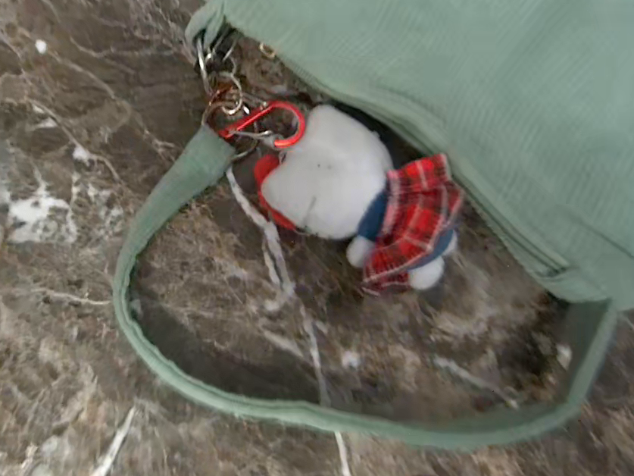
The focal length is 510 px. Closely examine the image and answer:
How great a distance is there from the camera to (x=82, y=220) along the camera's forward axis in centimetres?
22.0

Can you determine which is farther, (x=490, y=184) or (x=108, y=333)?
(x=490, y=184)

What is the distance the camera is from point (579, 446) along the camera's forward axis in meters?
0.272

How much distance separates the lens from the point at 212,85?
25.5cm

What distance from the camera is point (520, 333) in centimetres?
27.7

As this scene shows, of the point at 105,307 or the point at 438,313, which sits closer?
the point at 105,307

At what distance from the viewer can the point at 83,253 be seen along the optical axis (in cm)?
21.7

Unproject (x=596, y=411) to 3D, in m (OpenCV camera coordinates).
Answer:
(0.124, 0.074, 0.279)

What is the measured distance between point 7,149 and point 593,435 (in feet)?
0.989

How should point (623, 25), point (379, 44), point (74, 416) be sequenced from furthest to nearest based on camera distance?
point (623, 25) → point (379, 44) → point (74, 416)

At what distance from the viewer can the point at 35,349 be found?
202mm

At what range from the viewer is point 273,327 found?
0.785 feet

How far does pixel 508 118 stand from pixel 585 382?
0.372 ft

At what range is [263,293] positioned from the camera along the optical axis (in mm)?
242

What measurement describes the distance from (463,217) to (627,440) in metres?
0.117

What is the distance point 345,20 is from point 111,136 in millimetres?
120

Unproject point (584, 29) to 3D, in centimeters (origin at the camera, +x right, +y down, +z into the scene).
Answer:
(11.3, -8.6, 25.3)

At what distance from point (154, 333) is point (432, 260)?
0.128m

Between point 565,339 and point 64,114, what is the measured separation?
26.6 centimetres

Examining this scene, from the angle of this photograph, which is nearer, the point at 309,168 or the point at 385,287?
the point at 309,168

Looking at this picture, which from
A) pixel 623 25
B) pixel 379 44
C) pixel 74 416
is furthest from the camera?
pixel 623 25

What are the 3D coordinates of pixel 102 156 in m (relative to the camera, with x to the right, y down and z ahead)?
(-0.104, -0.037, 0.230)

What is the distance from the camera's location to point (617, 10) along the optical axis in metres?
0.255
